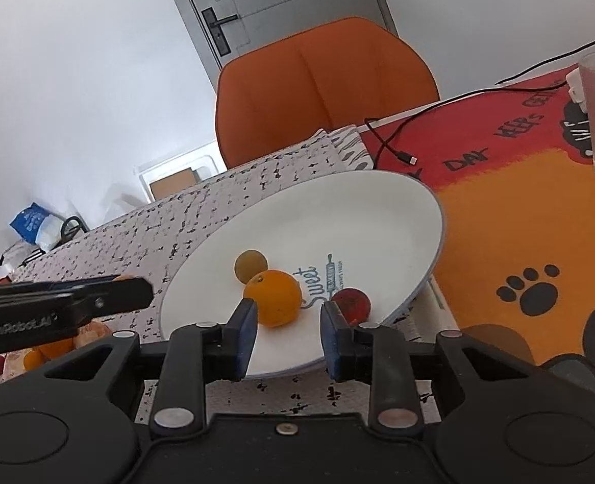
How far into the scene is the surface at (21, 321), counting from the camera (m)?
0.119
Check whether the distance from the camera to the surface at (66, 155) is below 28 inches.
nope
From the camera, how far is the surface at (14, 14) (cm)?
128.0
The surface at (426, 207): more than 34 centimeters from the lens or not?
nope
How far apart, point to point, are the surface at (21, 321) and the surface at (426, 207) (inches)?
9.2
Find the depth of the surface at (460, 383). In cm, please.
6.8
